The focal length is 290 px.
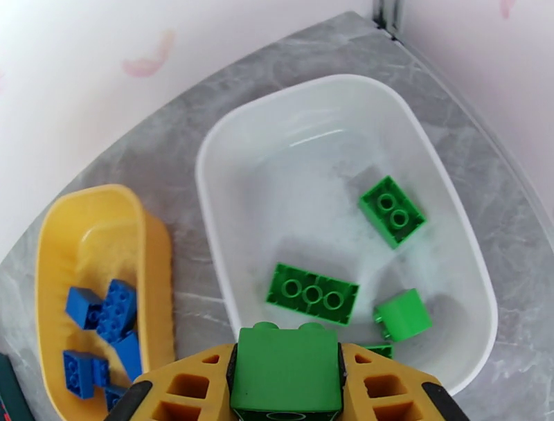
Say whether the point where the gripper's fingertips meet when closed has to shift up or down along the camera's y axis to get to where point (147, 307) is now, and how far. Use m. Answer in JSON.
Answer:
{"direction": "down", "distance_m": 0.019}

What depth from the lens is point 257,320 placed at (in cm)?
19.3

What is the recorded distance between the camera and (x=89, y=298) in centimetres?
23.4

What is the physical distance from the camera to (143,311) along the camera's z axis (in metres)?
0.179

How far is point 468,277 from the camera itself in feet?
0.542

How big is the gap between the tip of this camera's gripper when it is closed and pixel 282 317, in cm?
13.7

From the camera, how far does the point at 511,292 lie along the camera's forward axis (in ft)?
0.632

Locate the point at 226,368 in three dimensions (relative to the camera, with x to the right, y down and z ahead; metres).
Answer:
(-0.016, 0.044, 0.073)

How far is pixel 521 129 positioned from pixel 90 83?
0.480 metres

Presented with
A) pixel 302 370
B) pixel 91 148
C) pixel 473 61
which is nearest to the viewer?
pixel 302 370

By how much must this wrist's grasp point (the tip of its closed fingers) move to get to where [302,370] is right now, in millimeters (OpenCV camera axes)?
(3, -6, -18)

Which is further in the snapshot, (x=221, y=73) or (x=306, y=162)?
(x=221, y=73)

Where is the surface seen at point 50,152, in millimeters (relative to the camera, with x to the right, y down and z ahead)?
(-289, -74, 262)

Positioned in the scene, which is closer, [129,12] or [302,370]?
[302,370]

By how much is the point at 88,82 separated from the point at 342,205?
0.287 meters

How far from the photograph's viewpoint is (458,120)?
248mm

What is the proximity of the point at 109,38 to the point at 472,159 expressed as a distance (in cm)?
37.3

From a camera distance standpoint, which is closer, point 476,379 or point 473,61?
point 476,379

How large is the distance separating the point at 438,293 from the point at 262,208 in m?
0.166

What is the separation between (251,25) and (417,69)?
0.639ft

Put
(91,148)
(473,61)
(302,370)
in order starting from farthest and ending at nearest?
(91,148), (473,61), (302,370)

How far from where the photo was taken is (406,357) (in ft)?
0.646

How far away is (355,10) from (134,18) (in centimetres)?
28.0

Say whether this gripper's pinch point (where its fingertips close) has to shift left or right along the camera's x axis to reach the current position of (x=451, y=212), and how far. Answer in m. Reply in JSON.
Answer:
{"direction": "right", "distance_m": 0.109}

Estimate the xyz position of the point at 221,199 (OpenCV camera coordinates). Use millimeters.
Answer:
(-46, -10, 216)

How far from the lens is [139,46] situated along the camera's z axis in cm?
23.4

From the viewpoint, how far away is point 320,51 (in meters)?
0.300
